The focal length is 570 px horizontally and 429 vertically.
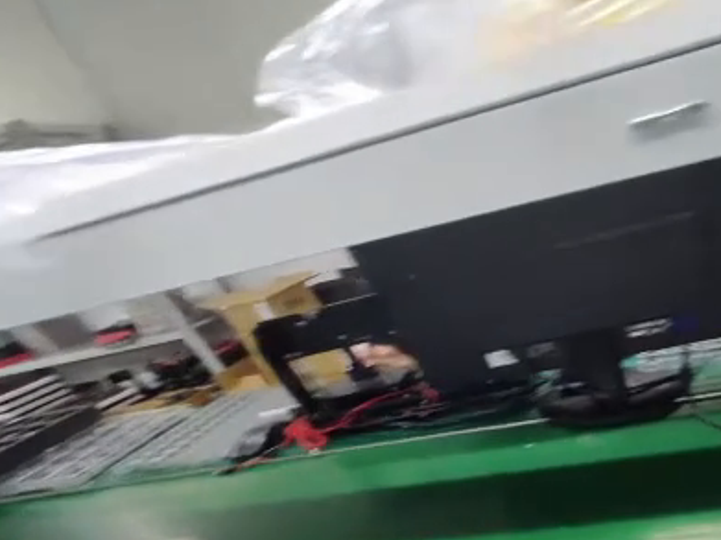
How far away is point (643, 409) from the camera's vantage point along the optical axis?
0.603 meters

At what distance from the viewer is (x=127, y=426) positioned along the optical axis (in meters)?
1.228

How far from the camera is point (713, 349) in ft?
2.235

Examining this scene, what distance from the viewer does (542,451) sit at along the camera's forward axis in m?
0.578

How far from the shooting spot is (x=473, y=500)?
1.815ft

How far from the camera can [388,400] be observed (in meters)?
0.805

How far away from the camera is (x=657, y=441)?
516 mm

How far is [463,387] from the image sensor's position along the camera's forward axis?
0.757 m
